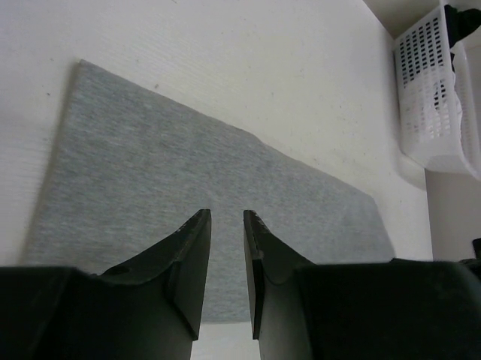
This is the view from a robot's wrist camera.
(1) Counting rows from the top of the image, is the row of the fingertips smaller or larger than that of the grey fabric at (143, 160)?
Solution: The row number is larger for the fingertips.
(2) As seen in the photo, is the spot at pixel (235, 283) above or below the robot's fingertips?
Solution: In the photo, the spot at pixel (235, 283) is below the robot's fingertips.
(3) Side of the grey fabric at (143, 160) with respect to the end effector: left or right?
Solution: Going by the photo, left.
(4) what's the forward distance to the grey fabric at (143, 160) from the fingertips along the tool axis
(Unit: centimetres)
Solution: 7.2 cm more.
